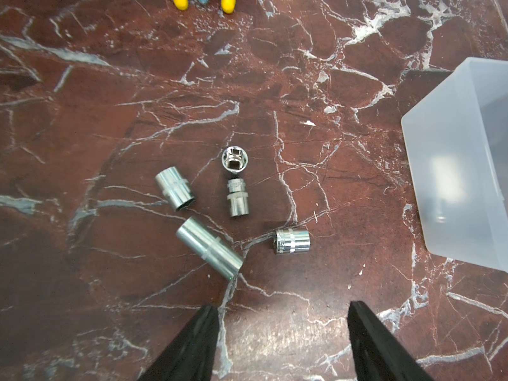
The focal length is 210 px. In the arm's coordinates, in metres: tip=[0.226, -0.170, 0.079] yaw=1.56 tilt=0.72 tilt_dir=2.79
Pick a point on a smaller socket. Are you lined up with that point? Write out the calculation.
Smaller socket: at (174, 187)
Going straight down, the gripper lands at: (256, 280)
Error right in the image ≈ -0.060 m
Error up in the image ≈ 0.060 m
Image right, in the arm's axes = (cos(yaw), sin(yaw)) = (cos(1.56), sin(1.56)) = (0.011, 1.000)
Image up, in the arm's axes = (-sin(yaw), cos(yaw)) = (-1.000, 0.011)
Move = error right * image right + error up * image up = -0.060 * (0.011, 1.000) + 0.060 * (-1.000, 0.011) = (-0.061, -0.059) m
Target = tip + move = (0.226, -0.170) + (-0.061, -0.059) = (0.165, -0.229) m
Distance to move = sqrt((-0.061)^2 + (-0.059)^2) = 0.085 m
Lined up (within 0.02 m)? 0.085 >= 0.02, so no
